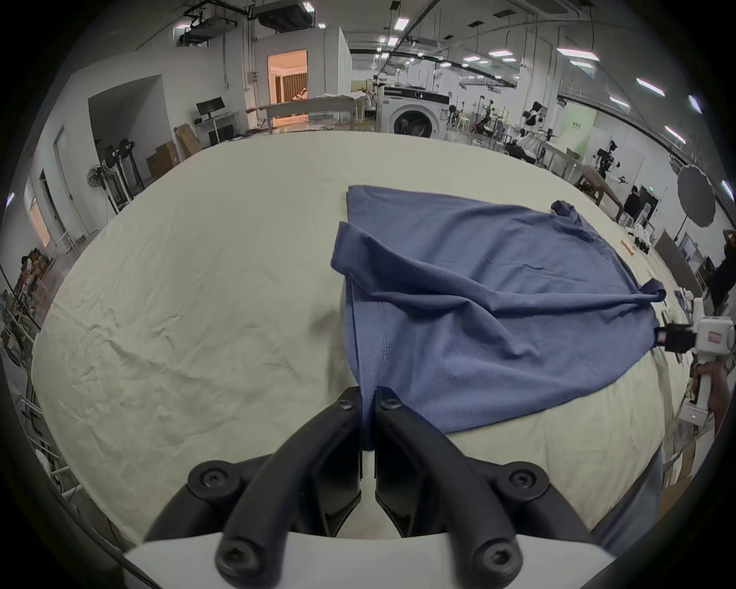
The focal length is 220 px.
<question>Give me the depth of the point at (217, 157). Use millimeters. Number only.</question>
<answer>546</answer>
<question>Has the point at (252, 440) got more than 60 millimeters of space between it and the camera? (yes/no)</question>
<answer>yes</answer>
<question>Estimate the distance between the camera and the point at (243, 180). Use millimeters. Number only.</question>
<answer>371</answer>
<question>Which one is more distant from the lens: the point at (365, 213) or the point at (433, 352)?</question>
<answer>point at (365, 213)</answer>
